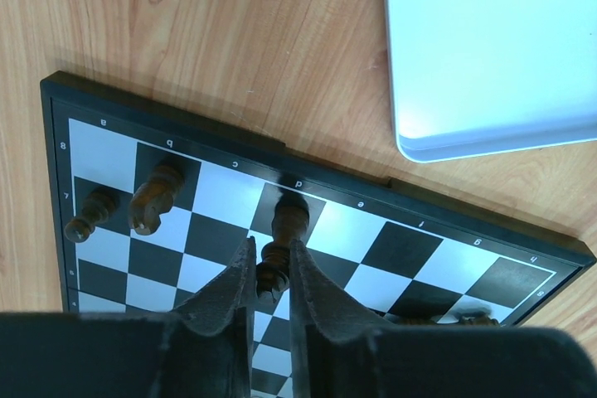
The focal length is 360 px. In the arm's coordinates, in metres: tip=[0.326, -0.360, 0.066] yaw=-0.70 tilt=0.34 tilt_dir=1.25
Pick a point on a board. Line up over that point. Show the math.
Board: at (431, 259)
Going straight down, the gripper lands at: (281, 213)
Offset right in the image ≈ 0.079 m
Offset up in the image ≈ -0.030 m
Image right, in the arm's axes = (cos(yaw), sin(yaw)) = (cos(-0.70), sin(-0.70)) = (0.765, -0.644)
Image up, in the arm's axes = (-sin(yaw), cos(yaw)) = (0.644, 0.765)
Move = offset right * image right + offset up * image up = 0.079 * (0.765, -0.644) + (-0.030) * (0.644, 0.765) = (0.041, -0.074) m
Goal = tip + move = (0.326, -0.360) + (0.041, -0.074) = (0.367, -0.434) m
Distance to move = sqrt(0.041^2 + (-0.074)^2) = 0.085 m
Lined up before moving (within 0.02 m)? 0.085 >= 0.02, so no
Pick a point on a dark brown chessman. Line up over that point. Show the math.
Dark brown chessman: at (99, 205)
Going straight down, the gripper lands at: (281, 213)
Offset right in the image ≈ -0.095 m
Offset up in the image ≈ -0.007 m, after correcting for the viewing angle (in raw pixels, the point is above the landing spot)
Image right, in the arm's axes = (cos(yaw), sin(yaw)) = (cos(-0.70), sin(-0.70)) = (0.765, -0.644)
Image up, in the arm's axes = (-sin(yaw), cos(yaw)) = (0.644, 0.765)
Move = offset right * image right + offset up * image up = -0.095 * (0.765, -0.644) + (-0.007) * (0.644, 0.765) = (-0.077, 0.056) m
Goal = tip + move = (0.326, -0.360) + (-0.077, 0.056) = (0.249, -0.304) m
Distance to move = sqrt((-0.077)^2 + 0.056^2) = 0.095 m
Lined up before moving (within 0.02 m)? 0.095 >= 0.02, so no
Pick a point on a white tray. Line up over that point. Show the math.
White tray: at (507, 70)
Going straight down, the gripper lands at: (281, 213)
Offset right in the image ≈ 0.089 m
Offset up in the image ≈ 0.063 m
Image right, in the arm's axes = (cos(yaw), sin(yaw)) = (cos(-0.70), sin(-0.70)) = (0.765, -0.644)
Image up, in the arm's axes = (-sin(yaw), cos(yaw)) = (0.644, 0.765)
Move = offset right * image right + offset up * image up = 0.089 * (0.765, -0.644) + 0.063 * (0.644, 0.765) = (0.109, -0.009) m
Goal = tip + move = (0.326, -0.360) + (0.109, -0.009) = (0.435, -0.369) m
Distance to move = sqrt(0.109^2 + (-0.009)^2) = 0.109 m
Lined up before moving (within 0.02 m)? 0.109 >= 0.02, so no
